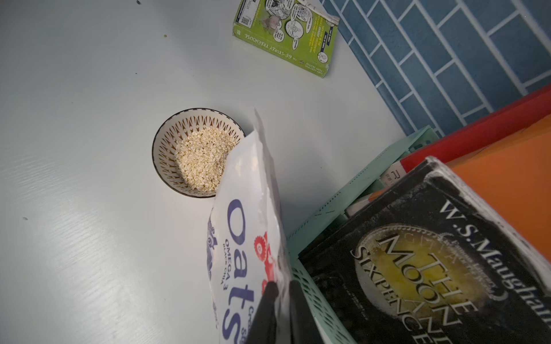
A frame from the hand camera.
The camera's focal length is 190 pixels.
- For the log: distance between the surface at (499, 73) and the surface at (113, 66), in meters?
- 0.612 metres
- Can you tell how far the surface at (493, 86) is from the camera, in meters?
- 0.325 metres
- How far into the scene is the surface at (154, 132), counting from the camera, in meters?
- 0.290 metres
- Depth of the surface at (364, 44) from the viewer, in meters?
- 0.471 metres
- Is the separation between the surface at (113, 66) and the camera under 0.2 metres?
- no
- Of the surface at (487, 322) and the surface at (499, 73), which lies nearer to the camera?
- the surface at (487, 322)
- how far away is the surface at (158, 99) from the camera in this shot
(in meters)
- 0.303 metres
